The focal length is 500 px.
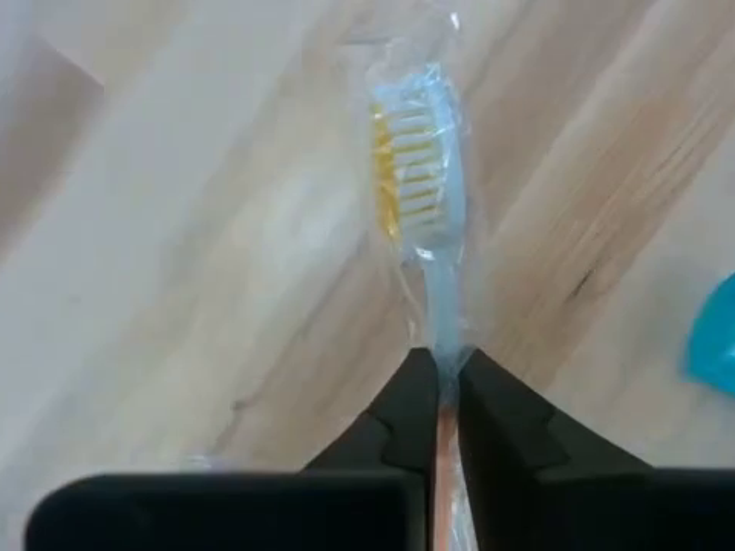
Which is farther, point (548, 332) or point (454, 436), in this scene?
point (548, 332)

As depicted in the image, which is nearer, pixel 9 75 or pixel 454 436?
pixel 454 436

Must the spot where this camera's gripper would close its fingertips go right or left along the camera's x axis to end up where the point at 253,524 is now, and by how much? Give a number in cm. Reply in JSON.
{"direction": "left", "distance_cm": 2.6}

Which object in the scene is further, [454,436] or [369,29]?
[369,29]

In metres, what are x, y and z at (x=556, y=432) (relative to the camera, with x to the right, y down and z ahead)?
(0.026, 0.021, 0.066)

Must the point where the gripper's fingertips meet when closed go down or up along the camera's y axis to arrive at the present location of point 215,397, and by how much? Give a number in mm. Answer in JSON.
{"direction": "down", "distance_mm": 20}

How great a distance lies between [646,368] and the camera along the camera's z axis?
15.5 cm

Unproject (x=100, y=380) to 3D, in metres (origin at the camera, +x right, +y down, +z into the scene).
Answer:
(-0.089, 0.035, 0.171)

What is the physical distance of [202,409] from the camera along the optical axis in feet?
0.550

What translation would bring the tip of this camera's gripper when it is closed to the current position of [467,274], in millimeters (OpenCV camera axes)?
(15, -20, 53)

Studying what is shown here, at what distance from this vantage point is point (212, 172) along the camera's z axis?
16.9 cm

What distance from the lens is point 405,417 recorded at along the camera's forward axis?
0.236 ft

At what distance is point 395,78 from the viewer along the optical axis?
163 millimetres

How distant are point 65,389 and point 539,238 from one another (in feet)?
0.545

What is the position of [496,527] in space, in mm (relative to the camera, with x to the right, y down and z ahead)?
(19, 36, 70)

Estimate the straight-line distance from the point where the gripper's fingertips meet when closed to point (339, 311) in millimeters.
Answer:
63

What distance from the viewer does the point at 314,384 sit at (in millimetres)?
165

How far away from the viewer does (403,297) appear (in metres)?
0.162

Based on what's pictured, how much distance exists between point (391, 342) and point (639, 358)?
0.081 metres

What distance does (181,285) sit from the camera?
16.9cm

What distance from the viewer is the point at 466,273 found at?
0.528ft

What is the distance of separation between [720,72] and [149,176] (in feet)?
0.634

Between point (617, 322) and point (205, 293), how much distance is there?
136 mm

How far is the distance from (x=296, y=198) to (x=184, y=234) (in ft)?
0.129

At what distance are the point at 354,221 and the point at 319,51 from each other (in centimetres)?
5.8
